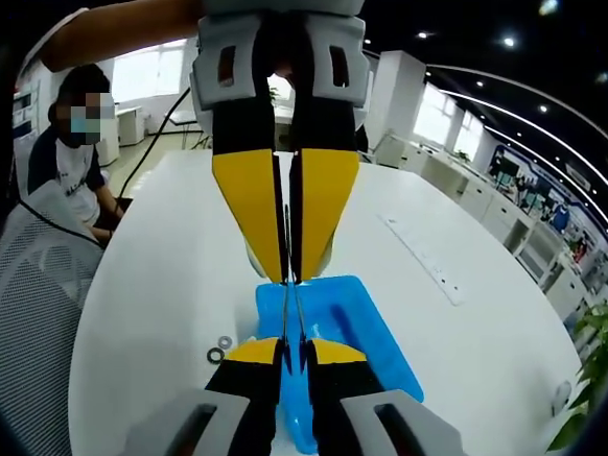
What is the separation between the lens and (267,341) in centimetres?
9.4

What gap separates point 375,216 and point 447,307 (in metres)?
0.278

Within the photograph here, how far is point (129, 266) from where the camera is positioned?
244 millimetres

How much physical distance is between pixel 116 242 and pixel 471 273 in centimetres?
72.6

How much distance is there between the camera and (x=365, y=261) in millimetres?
366

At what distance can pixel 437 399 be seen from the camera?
0.170 meters

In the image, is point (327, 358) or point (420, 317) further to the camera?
point (420, 317)

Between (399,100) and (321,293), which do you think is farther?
(399,100)

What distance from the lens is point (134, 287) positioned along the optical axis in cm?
21.9

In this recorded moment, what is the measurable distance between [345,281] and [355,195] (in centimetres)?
39.4

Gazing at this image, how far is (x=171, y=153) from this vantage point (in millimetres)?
647

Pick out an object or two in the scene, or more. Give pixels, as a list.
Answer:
- tweezers [302, 321]

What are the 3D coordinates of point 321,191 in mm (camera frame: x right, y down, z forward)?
(6, -12, 73)

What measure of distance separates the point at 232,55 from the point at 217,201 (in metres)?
0.392

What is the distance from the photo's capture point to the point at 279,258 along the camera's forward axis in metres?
0.075

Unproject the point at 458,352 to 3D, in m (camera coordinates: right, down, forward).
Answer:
(0.231, 0.179, 0.230)

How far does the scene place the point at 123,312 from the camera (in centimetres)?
18.6

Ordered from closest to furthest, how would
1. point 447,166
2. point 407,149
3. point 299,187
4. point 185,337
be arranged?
point 299,187 → point 185,337 → point 447,166 → point 407,149
